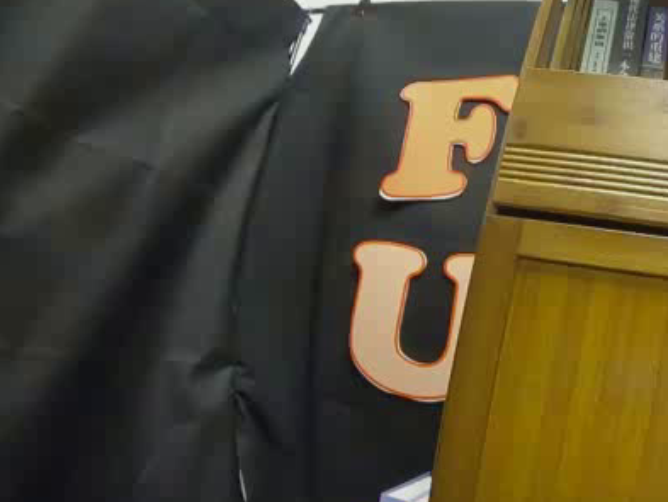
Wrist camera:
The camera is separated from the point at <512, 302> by 15.1 inches.
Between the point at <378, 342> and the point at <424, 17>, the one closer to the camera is the point at <378, 342>.
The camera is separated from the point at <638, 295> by 13.4 inches.
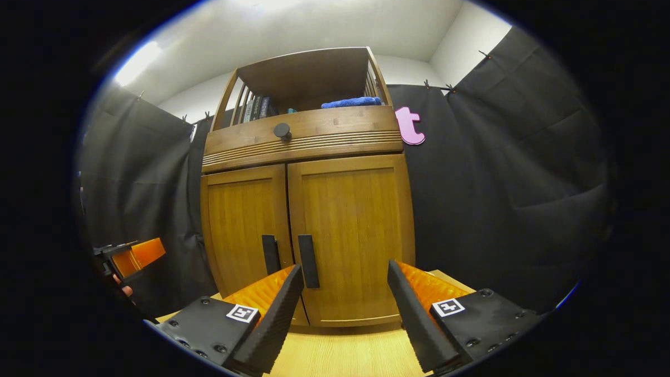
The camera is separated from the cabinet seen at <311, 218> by 16.0 inches.
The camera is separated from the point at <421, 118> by 39.2 inches.
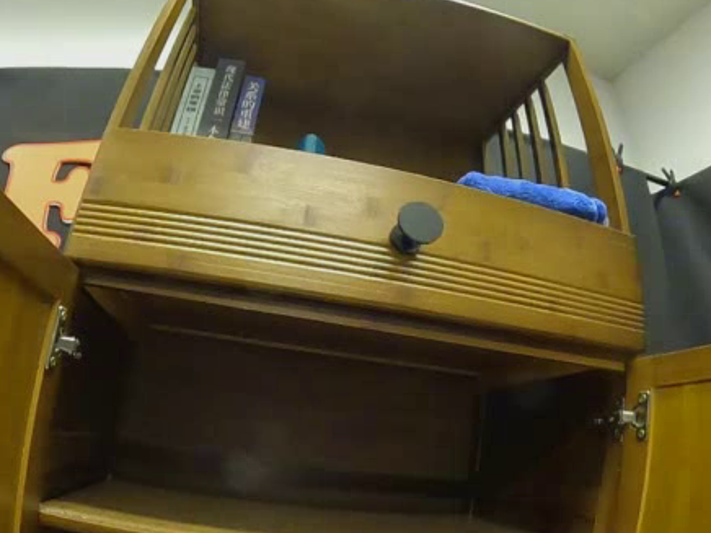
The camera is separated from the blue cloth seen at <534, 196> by 21.6 inches.
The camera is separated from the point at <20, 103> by 38.9 inches.
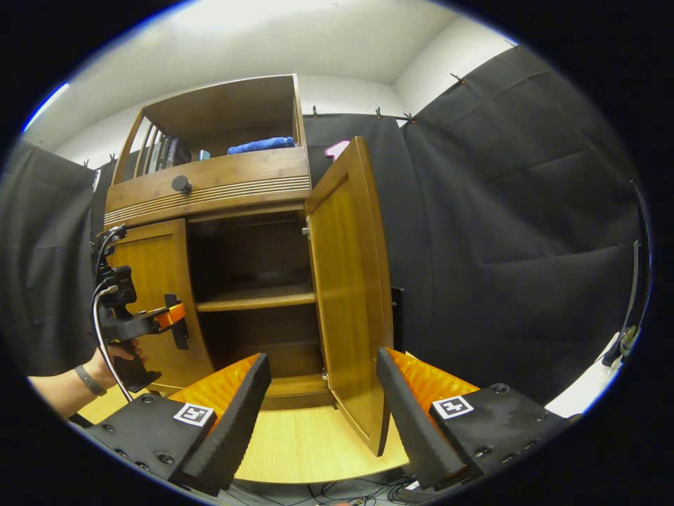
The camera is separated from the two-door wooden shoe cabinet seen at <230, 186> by 15.1 inches.
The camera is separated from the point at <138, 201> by 12.9 inches.
